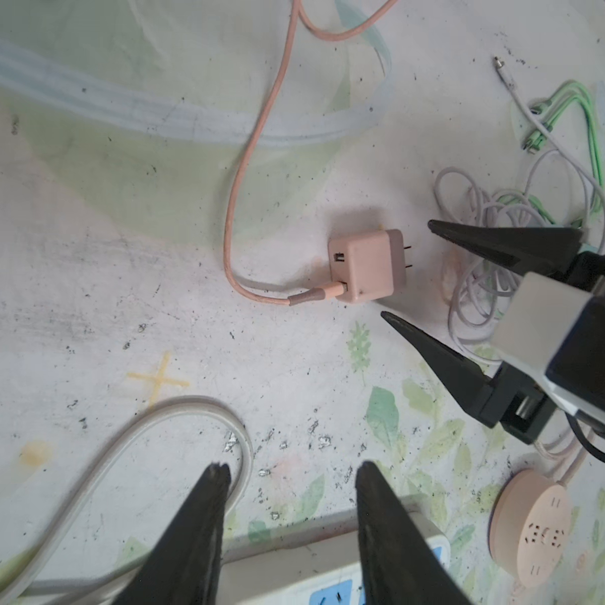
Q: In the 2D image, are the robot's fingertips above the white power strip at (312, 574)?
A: yes
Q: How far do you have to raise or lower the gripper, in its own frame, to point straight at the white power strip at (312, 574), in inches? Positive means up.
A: -6.4
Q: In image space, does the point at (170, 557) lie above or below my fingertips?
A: below
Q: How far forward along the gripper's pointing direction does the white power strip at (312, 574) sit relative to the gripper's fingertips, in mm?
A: 57
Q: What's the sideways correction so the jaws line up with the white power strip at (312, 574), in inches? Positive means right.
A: 0.6
